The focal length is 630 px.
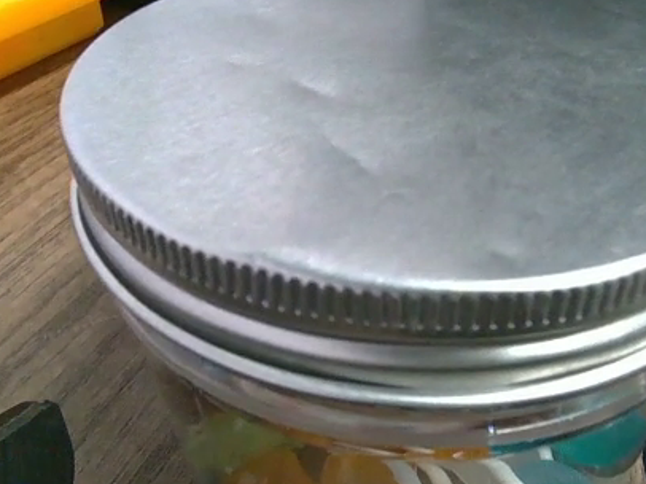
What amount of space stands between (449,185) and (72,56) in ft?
0.67

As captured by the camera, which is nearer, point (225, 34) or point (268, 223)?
point (268, 223)

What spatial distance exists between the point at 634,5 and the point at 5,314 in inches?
5.01

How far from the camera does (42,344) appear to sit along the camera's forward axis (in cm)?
12.5

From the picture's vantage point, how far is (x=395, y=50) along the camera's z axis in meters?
0.07

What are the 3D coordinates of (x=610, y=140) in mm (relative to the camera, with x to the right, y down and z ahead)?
(28, -10, 59)

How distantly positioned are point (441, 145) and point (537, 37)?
0.096 ft

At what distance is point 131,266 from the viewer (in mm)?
58

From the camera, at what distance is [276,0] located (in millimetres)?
87

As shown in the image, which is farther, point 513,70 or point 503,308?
point 513,70

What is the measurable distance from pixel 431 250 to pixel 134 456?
80mm

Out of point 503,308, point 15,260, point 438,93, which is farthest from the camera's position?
point 15,260

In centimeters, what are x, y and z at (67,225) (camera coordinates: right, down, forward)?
(-6.0, -0.4, 14.9)

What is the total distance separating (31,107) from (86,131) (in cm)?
15.0

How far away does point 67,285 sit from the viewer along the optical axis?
13.5 cm

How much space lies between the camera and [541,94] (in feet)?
0.22

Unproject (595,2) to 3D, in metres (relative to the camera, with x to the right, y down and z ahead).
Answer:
(0.039, -0.034, 0.085)

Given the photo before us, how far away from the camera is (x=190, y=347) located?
0.06 meters

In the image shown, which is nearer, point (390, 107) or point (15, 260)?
point (390, 107)

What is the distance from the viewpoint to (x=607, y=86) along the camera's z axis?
0.221ft

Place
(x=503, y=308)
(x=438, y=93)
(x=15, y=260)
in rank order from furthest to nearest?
(x=15, y=260)
(x=438, y=93)
(x=503, y=308)

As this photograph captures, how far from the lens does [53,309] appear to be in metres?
0.13

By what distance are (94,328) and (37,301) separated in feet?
0.05
